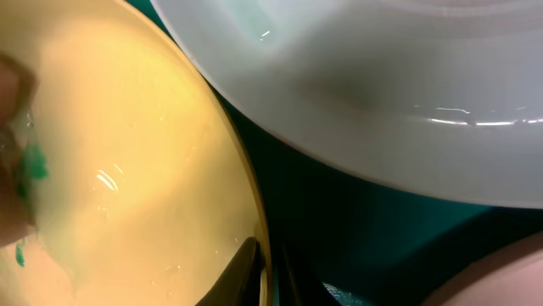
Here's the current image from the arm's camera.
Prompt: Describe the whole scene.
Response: A close-up view shows a glossy cream or yellowish dish-like object on the left, a white one at the top right, and part of a pinkish one at the bottom right. Between them is a dark green-teal surface, and the dark tips of a gripper are at the bottom edge, by the rim of the left object.

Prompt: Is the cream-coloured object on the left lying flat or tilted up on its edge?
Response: It looks tilted up, with its rim between the dark gripper tips.

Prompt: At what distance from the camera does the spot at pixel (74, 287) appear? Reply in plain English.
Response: It's about 13.7 cm away.

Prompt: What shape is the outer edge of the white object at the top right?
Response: Its outer edge is a smooth, rounded curve.

